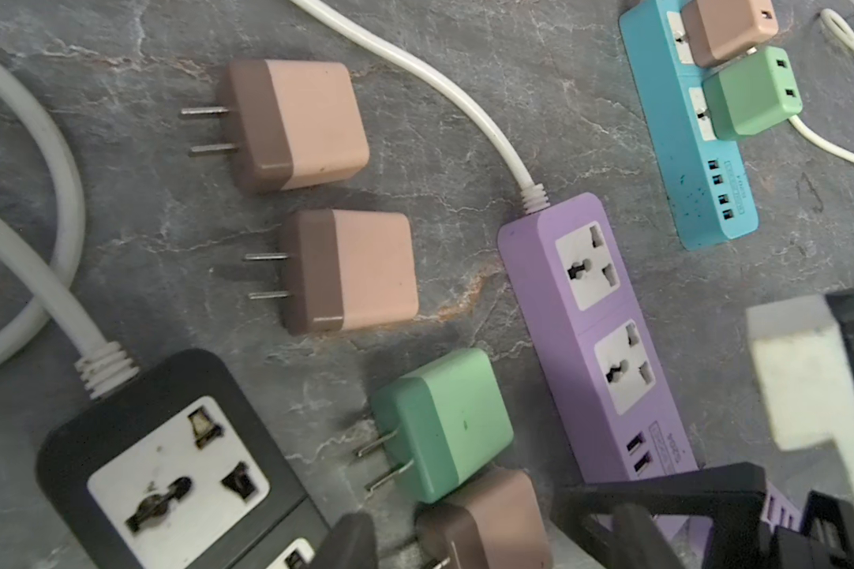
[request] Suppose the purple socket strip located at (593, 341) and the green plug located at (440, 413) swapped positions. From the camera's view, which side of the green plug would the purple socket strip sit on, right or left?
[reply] Left
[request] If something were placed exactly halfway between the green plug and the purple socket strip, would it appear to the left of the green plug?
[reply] No
